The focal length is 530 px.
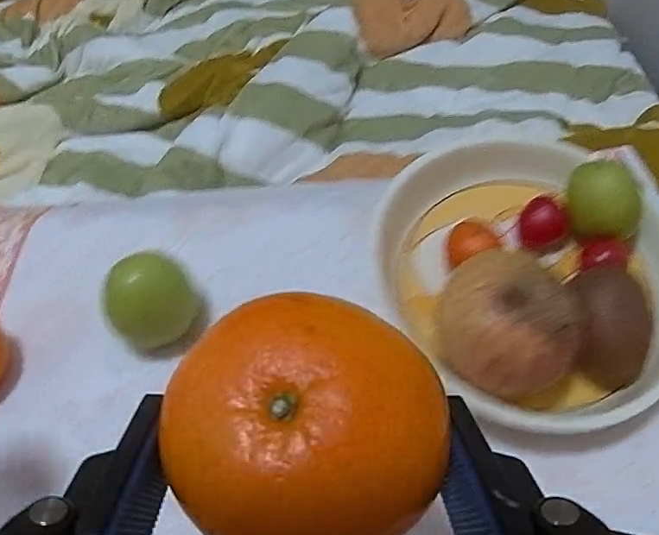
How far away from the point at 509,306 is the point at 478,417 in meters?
0.07

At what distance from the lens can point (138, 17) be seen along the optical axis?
0.92 meters

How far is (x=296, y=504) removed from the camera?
0.08 meters

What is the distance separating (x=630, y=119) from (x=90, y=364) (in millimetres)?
715

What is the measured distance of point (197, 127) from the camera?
628mm

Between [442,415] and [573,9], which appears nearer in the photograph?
[442,415]

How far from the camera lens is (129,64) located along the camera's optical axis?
0.78 metres

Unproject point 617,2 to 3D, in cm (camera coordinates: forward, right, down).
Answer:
(97.9, 67.2, -60.8)

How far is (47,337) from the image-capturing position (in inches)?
11.94

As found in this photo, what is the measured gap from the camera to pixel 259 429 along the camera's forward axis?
0.281ft

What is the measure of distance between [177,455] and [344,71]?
2.338ft

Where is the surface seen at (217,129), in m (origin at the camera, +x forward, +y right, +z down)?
(0.622, -0.135, -0.169)

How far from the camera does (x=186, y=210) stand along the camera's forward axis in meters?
0.36

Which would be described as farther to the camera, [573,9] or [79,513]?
[573,9]

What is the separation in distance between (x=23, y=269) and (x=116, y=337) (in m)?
0.11

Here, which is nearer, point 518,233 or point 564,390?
point 564,390

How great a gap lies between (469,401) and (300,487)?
6.48 inches

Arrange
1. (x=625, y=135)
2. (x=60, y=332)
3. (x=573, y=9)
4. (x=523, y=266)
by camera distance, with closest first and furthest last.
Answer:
(x=523, y=266), (x=60, y=332), (x=625, y=135), (x=573, y=9)

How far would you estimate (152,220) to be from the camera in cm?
35.5

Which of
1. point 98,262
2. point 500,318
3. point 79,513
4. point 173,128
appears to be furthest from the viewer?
point 173,128

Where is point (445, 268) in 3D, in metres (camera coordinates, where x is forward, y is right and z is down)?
(0.310, 0.069, 0.001)

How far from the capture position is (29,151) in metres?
0.70
